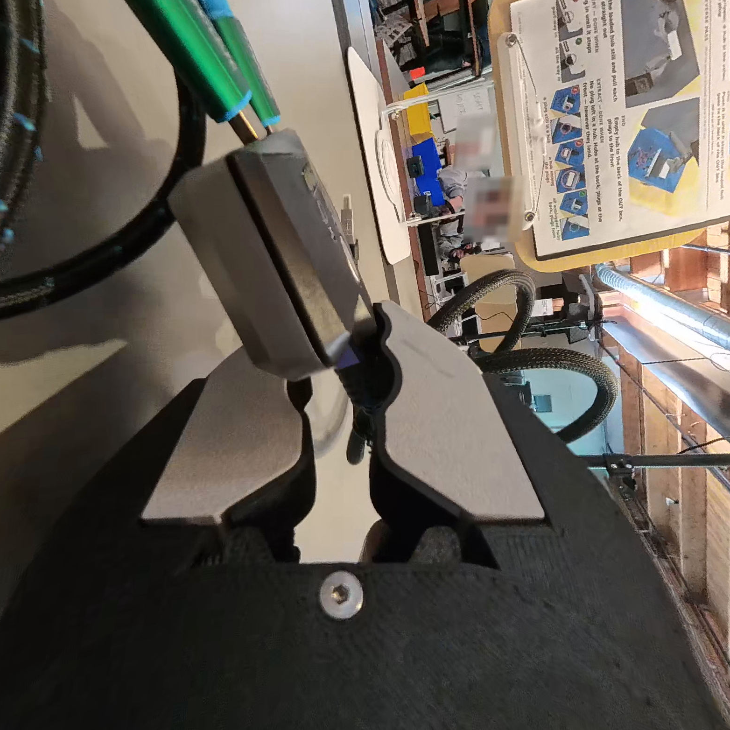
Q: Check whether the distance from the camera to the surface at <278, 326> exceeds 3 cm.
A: yes
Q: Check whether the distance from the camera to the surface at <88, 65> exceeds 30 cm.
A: no
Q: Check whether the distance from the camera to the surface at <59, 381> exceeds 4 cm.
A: yes
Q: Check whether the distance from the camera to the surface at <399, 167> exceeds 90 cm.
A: yes
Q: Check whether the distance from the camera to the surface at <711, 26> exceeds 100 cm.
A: no
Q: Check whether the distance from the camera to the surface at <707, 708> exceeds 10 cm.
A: no
